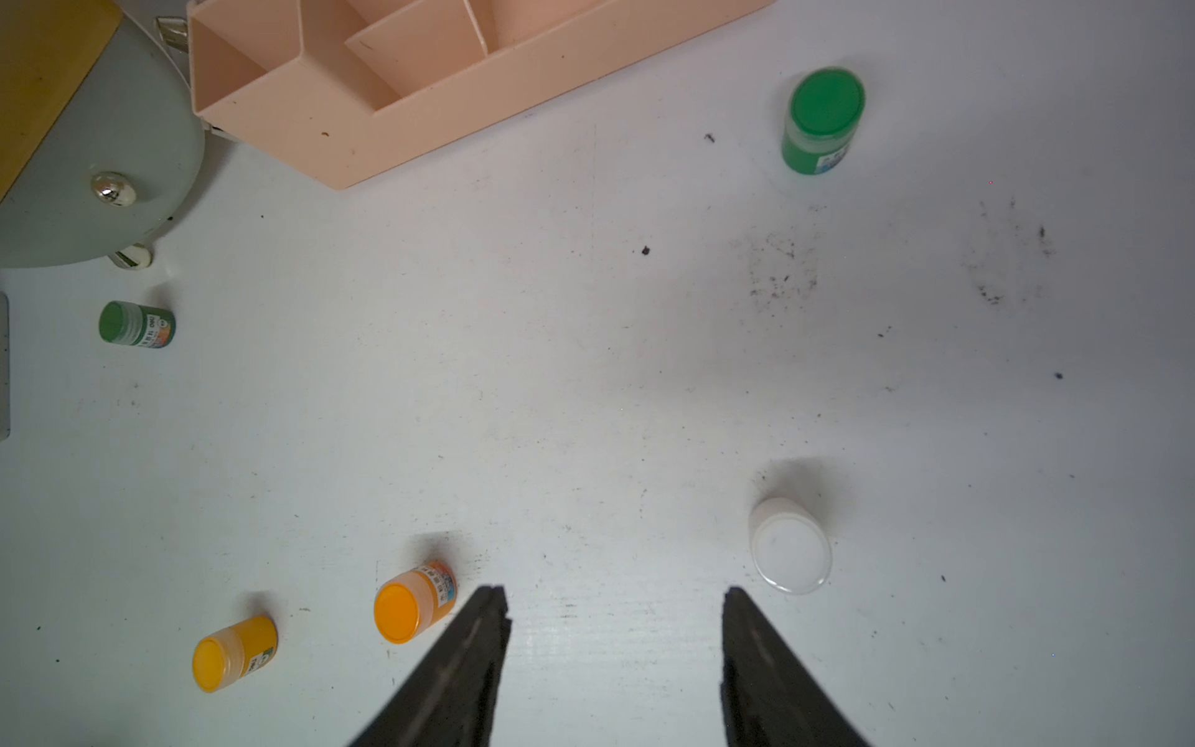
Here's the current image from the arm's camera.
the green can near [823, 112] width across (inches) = 1.3
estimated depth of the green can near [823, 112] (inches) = 7.7
